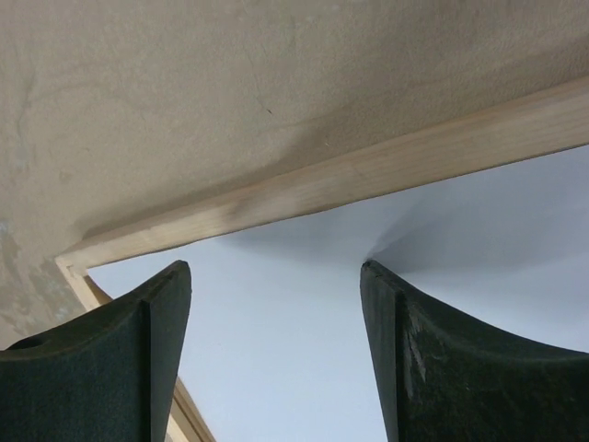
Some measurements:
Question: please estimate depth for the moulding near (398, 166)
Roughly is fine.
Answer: approximately 0.14 m

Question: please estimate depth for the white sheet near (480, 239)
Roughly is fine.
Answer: approximately 0.14 m

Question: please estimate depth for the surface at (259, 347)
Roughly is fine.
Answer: approximately 0.21 m

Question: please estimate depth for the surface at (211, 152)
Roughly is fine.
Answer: approximately 0.17 m

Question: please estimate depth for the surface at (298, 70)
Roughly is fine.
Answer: approximately 0.14 m

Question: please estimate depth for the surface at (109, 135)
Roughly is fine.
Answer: approximately 0.18 m

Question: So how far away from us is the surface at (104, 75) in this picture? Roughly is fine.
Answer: approximately 0.17 m

